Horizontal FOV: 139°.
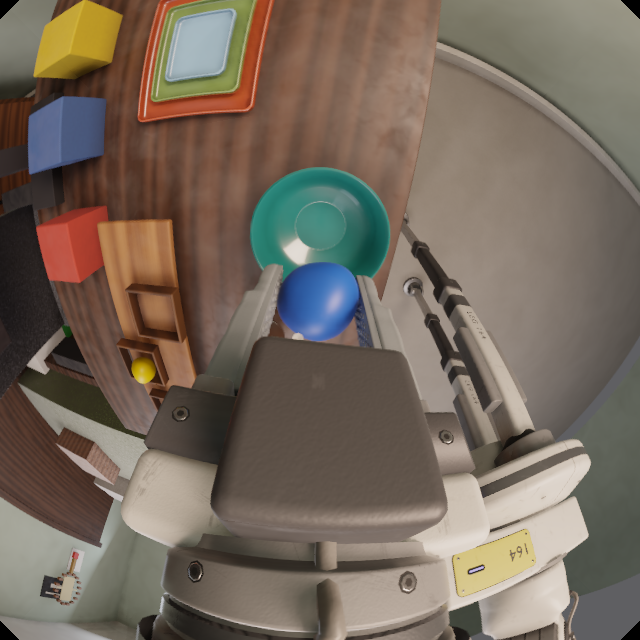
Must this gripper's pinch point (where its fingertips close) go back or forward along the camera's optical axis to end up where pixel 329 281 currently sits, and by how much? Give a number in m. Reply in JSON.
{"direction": "back", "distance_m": 0.038}

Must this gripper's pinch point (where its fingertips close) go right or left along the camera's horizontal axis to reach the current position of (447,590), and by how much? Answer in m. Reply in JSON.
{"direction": "right", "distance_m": 0.025}

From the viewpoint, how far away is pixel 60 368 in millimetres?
948

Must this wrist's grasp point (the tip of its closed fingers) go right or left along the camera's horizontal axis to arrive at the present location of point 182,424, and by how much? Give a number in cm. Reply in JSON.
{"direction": "left", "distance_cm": 3.1}

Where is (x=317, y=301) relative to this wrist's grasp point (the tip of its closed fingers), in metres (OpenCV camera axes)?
(0.000, 0.015, -0.039)

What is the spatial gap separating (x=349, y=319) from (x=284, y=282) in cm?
4.1

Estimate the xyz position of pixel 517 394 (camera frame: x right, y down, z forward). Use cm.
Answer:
(31.0, 11.7, 32.3)

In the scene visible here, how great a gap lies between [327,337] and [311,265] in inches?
1.55

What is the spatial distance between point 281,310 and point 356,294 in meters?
0.04

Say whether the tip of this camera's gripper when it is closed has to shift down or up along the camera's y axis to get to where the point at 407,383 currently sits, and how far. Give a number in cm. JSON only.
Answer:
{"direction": "down", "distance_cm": 3.6}

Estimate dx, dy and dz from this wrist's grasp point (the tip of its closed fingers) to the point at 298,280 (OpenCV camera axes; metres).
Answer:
(-0.010, 0.004, -0.031)

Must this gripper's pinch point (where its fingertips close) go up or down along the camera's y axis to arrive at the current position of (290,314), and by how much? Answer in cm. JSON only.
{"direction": "down", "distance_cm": 2.2}

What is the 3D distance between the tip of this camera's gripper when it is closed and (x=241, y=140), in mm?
229

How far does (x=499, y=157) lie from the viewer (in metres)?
0.81

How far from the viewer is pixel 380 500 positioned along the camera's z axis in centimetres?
2.7

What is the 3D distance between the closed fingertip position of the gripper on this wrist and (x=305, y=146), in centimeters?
20.2

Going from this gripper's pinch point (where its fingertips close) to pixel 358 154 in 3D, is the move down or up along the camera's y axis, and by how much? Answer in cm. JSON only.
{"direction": "up", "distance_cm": 17.0}

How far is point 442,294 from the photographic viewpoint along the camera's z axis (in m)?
0.56

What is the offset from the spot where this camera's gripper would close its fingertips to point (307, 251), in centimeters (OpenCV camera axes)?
(-1.5, -6.3, 16.2)

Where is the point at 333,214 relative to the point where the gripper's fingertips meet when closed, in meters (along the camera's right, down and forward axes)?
(0.018, -0.104, 0.137)
